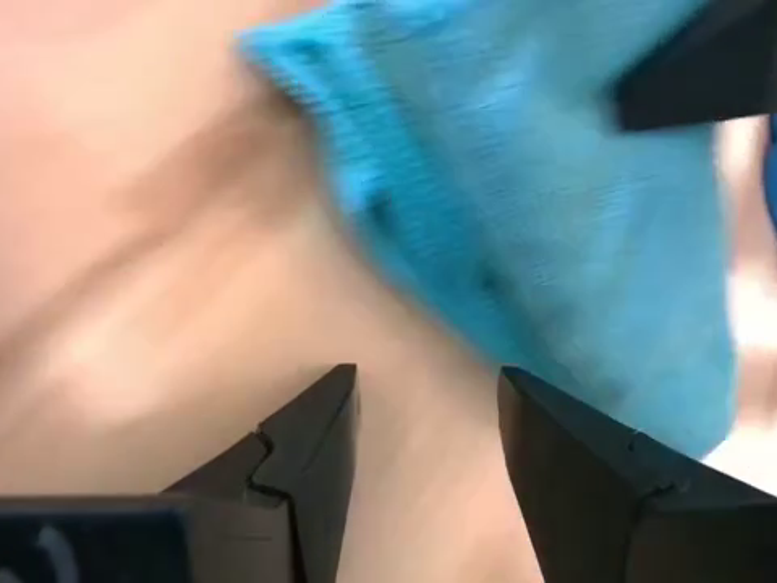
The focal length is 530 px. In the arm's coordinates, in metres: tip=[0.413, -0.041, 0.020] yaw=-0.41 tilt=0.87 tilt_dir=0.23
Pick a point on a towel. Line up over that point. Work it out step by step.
Towel: at (538, 211)
Spot straight below the gripper: (390, 386)
Offset right in the image ≈ 0.013 m
Offset up in the image ≈ 0.036 m
Image right, in the arm's axes = (cos(yaw), sin(yaw)) = (cos(-0.41), sin(-0.41)) = (0.917, -0.399)
Image up, in the arm's axes = (-sin(yaw), cos(yaw)) = (0.399, 0.917)
Move = offset right · image right + offset up · image up = 0.013 · (0.917, -0.399) + 0.036 · (0.399, 0.917) = (0.026, 0.028) m
New position = tip + move = (0.413, -0.041) + (0.026, 0.028) = (0.439, -0.013) m
Length of the move = √(0.026² + 0.028²) = 0.038 m
Lined up to begin with (within 0.02 m)? 0.038 ≥ 0.02, so no
